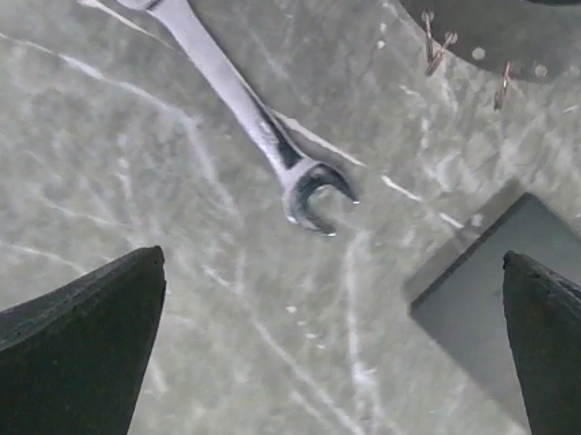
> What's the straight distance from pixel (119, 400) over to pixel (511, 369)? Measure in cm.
25.7
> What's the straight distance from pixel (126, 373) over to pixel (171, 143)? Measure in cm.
26.4
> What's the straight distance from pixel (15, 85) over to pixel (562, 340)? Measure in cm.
39.1
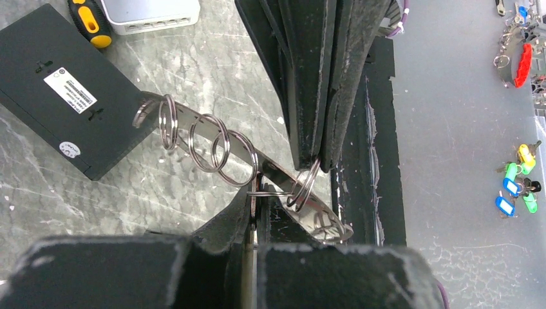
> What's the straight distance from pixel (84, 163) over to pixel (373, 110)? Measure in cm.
39.0
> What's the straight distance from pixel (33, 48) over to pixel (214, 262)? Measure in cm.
34.4
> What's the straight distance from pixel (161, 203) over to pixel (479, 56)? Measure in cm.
63.4
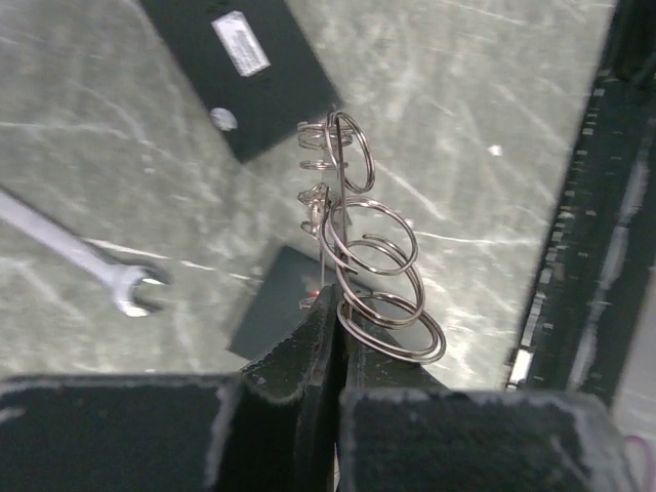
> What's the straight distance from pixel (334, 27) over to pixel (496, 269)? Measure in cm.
26.3
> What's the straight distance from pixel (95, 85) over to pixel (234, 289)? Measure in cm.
20.0
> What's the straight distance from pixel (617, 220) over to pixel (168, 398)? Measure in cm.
48.2
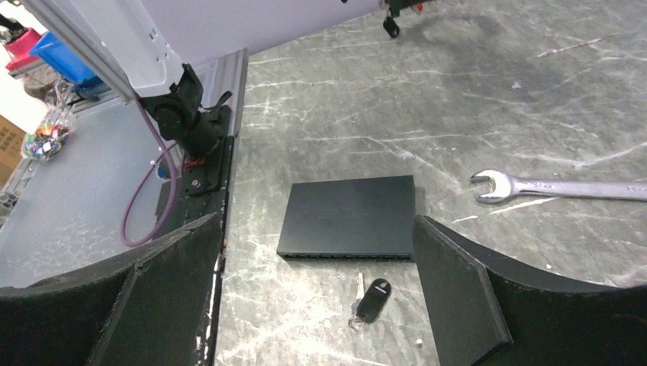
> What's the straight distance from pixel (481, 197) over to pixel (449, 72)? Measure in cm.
23.0
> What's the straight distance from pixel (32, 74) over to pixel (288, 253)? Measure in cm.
133.8
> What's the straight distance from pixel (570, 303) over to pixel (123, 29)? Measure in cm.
47.5
